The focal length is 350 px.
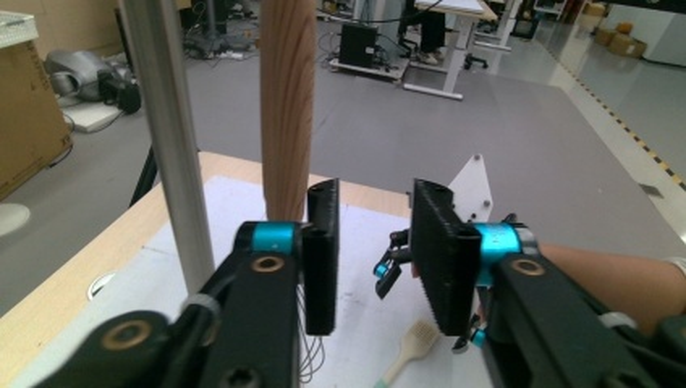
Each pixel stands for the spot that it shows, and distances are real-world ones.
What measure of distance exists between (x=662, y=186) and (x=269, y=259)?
2873mm

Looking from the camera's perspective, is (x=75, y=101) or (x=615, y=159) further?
(x=615, y=159)

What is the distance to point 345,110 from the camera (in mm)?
2513

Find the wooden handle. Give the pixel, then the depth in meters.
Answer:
(287, 104), 0.122 meters

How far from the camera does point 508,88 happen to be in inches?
135.18

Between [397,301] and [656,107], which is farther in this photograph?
[656,107]

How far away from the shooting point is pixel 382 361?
0.40 m

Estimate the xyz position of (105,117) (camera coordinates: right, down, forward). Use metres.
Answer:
(-1.343, -0.433, 1.972)

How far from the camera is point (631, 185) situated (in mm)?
2118

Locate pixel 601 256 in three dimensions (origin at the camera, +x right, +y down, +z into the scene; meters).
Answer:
(0.323, 0.079, 0.435)

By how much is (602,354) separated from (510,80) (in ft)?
13.65

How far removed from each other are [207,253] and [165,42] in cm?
11.3

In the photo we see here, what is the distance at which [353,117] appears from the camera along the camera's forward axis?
244.5 centimetres

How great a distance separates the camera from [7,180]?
4.679ft

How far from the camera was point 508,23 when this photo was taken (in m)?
4.69

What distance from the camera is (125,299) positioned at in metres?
0.42

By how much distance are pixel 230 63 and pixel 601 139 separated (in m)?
3.08

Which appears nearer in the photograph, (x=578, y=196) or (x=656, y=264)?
(x=656, y=264)
